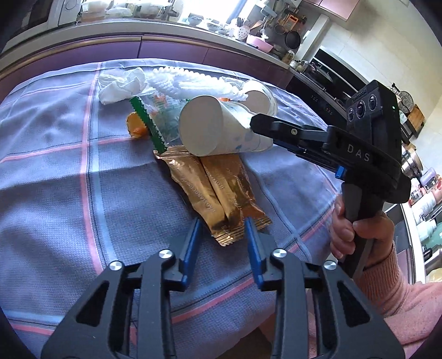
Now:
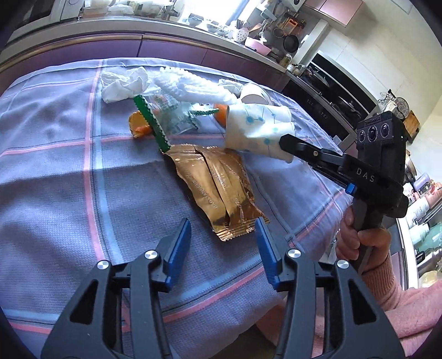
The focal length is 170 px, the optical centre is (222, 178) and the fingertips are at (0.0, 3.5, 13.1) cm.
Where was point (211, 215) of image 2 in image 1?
[209, 219]
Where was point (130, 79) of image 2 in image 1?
[127, 79]
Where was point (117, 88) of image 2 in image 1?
[114, 89]
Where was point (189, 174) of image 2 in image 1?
[184, 178]
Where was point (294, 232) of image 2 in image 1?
[299, 232]
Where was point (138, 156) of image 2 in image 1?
[134, 158]
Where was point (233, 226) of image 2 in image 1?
[232, 229]
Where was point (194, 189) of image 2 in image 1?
[190, 192]
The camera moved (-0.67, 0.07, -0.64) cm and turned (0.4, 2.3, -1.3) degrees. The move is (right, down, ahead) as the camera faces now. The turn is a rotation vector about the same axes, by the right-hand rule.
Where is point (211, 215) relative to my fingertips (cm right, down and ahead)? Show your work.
Match in image 1: (209, 219)
Lens distortion: small
With the camera's turn undone = (209, 219) rotated by (-0.4, -2.3, 1.3) degrees = (201, 220)
Disparity in x = 201 - 211 = -10 px
Pixels from centre = 201 - 222 = -21 px
Depth = (focal length * move right - pixels from centre * move ahead) / disparity = (170 * (-0.67) - (-21) * (-0.64)) / (-10) = (-113.9 - 13.44) / (-10) = -127.34 / (-10) = 12.7 cm
Right of the camera = (x - centre x) * depth / focal length = (211 - 222) * 12.7 / 170 = -0.8 cm
Down from the camera = (y - centre y) * depth / focal length = (215 - 178) * 12.7 / 170 = 2.8 cm
Offset = (right, down, depth) - fingertips = (-0.8, 2.8, 12.7) - (0.0, 3.5, 13.1) = (-0.8, -0.7, -0.4) cm
Between the fingers? yes
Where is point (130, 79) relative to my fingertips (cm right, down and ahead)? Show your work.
Match in image 1: (127, 79)
Lens distortion: too large to triangulate
Estimated depth ≈ 17.3 cm
Right of the camera ≈ -12.3 cm
Down from the camera ≈ -13.2 cm
Offset = (right, down, depth) - fingertips = (-12.3, -13.2, 17.3) - (0.0, 3.5, 13.1) = (-12.3, -16.7, 4.2) cm
Between the fingers? no
